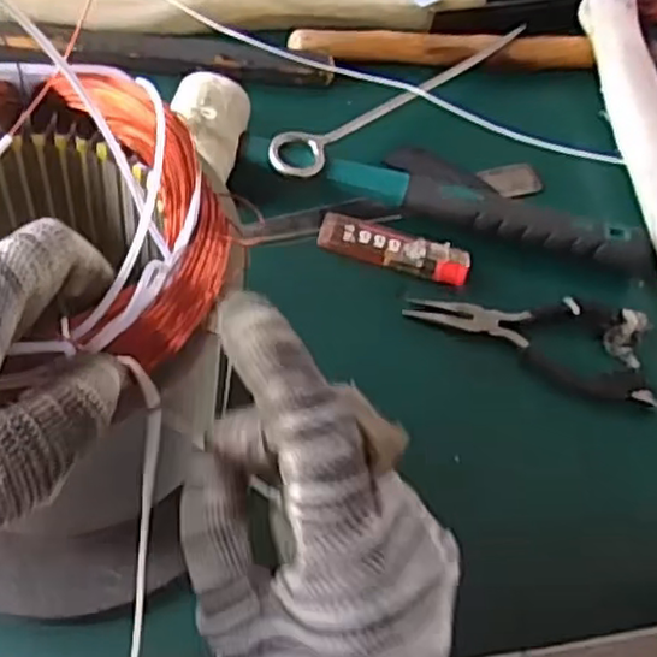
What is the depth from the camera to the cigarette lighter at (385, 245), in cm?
48.3
